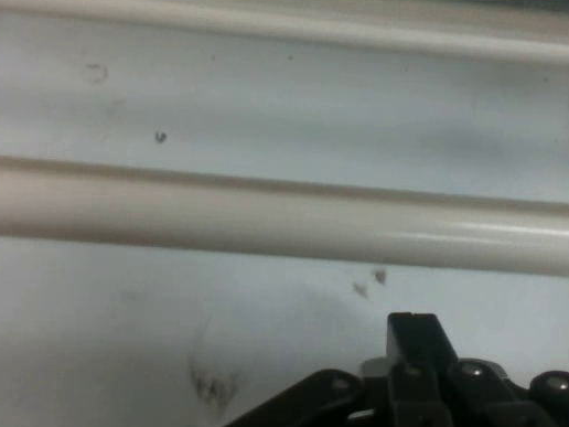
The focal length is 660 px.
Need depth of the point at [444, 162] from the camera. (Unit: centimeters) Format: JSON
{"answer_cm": 32.8}
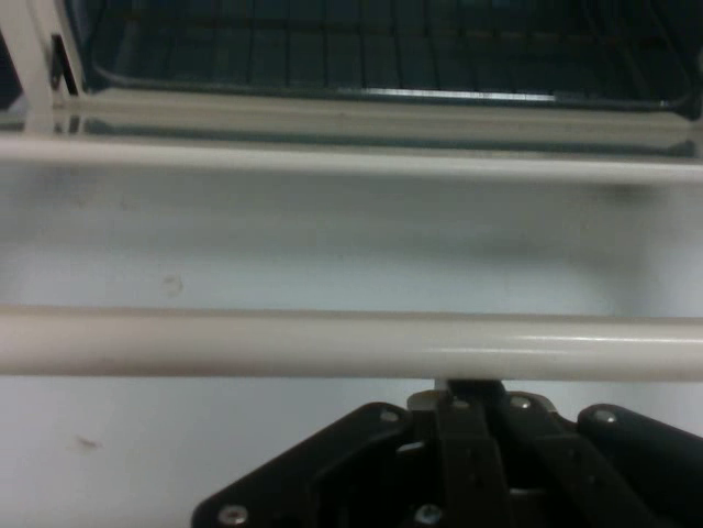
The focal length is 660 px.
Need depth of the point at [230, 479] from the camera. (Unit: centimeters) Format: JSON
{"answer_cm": 31.2}
